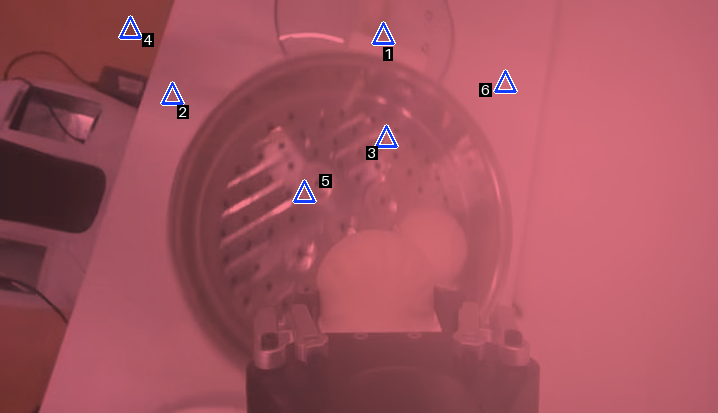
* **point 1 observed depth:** 53.5 cm
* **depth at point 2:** 50.7 cm
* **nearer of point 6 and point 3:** Point 3
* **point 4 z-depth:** 117.0 cm
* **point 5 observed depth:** 37.9 cm
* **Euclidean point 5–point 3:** 10.5 cm
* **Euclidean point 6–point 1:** 22.4 cm
